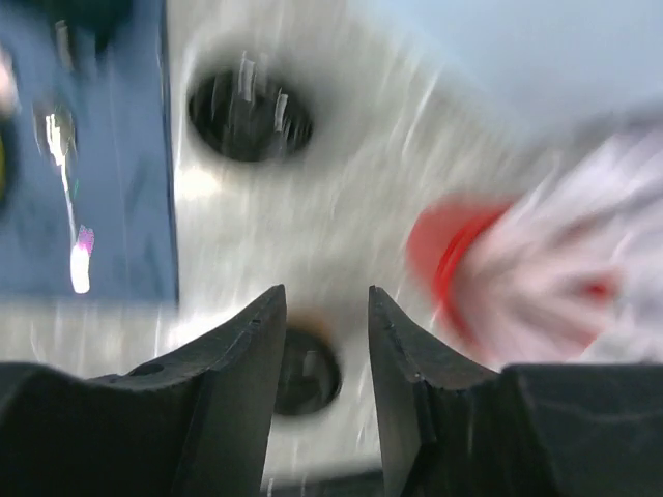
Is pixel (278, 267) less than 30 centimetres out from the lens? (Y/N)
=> N
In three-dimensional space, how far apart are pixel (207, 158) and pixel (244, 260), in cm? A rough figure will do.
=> 10 centimetres
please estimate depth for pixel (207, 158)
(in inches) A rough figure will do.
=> 15 inches
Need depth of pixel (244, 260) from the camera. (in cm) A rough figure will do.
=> 40 centimetres
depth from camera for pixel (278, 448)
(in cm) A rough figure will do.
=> 44 centimetres
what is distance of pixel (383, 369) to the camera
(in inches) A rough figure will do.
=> 4 inches
